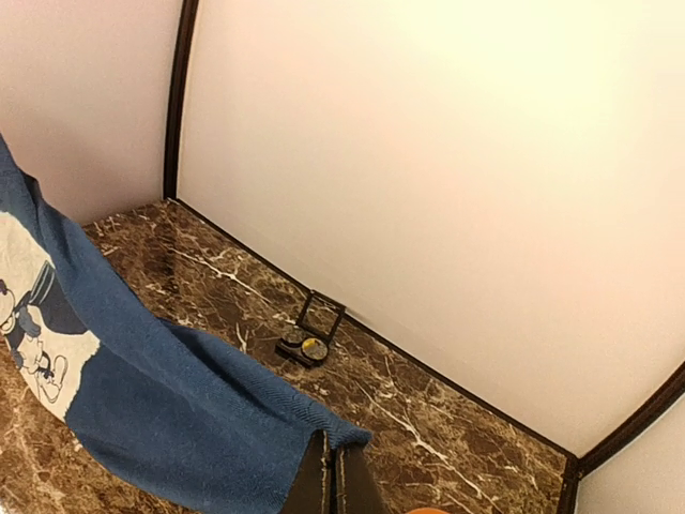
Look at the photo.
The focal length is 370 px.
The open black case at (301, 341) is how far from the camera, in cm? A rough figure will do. approx. 61 cm
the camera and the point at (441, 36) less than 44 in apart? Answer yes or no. yes
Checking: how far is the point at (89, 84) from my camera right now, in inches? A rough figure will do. approx. 24 in
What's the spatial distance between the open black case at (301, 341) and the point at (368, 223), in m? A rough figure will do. approx. 0.24 m
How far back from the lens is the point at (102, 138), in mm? approx. 706 mm
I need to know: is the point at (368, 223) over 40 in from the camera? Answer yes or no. no
